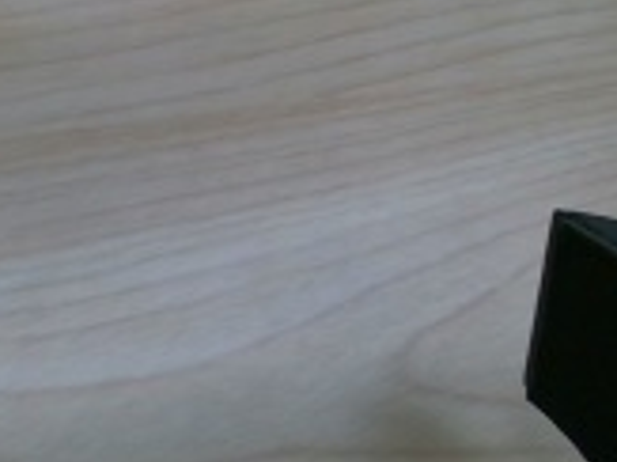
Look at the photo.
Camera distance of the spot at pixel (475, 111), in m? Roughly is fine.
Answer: 0.14 m
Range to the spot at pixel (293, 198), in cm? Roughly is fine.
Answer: 13 cm
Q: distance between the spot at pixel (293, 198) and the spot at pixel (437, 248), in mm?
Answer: 22 mm
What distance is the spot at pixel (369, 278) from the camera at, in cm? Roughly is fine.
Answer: 12 cm
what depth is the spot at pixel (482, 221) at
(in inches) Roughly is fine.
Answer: 5 in
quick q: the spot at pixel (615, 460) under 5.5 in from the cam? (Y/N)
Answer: Y
